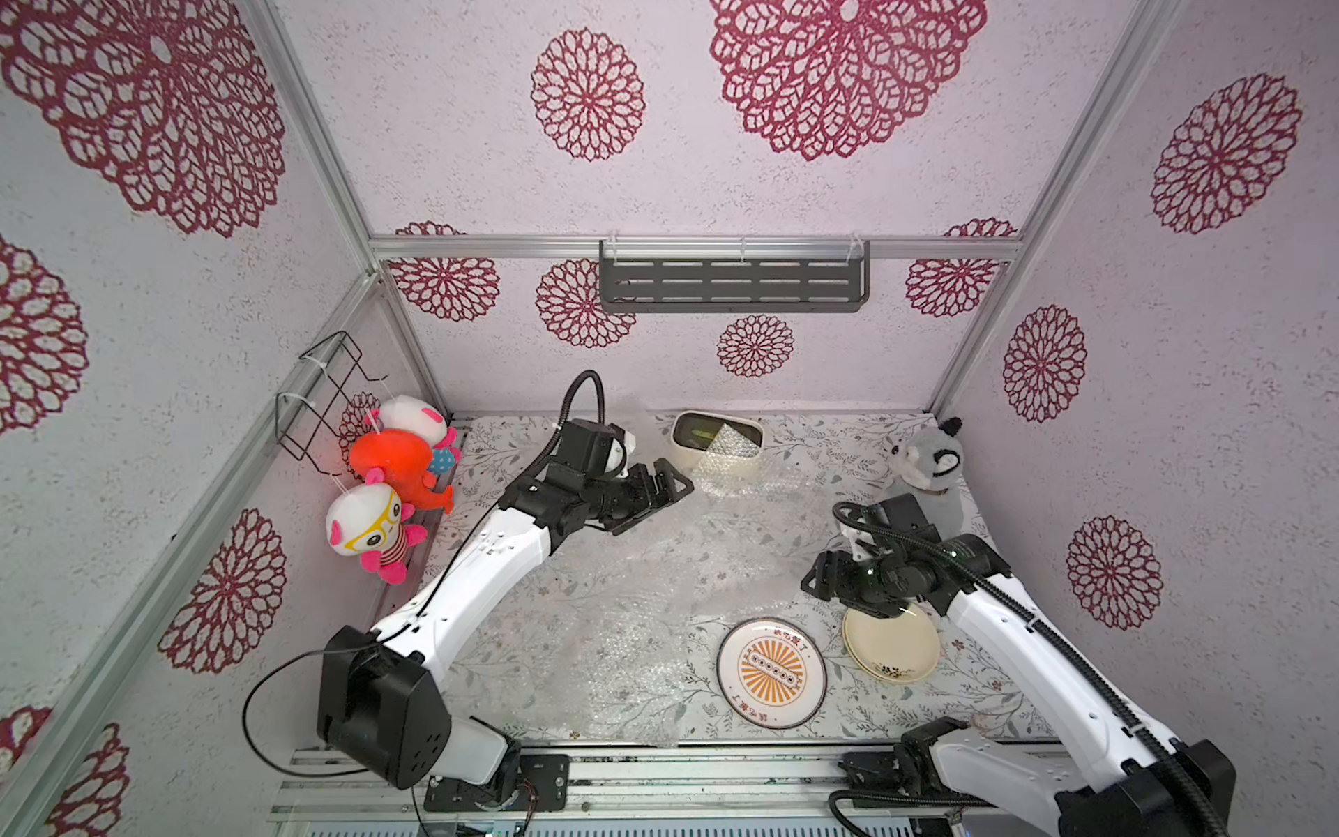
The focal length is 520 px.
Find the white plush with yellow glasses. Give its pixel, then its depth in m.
(367, 520), 0.801 m
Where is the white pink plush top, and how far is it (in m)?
(404, 412), 0.959 m
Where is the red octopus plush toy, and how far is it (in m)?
(379, 449), 0.908 m
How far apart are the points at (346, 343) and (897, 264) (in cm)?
100.0
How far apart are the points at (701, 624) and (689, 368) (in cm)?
57.8
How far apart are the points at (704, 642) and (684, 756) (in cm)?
17.7
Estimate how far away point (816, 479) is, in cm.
112.0
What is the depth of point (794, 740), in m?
0.80
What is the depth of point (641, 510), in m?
0.70
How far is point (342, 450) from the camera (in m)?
0.91
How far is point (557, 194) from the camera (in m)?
0.89
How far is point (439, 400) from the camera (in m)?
1.23
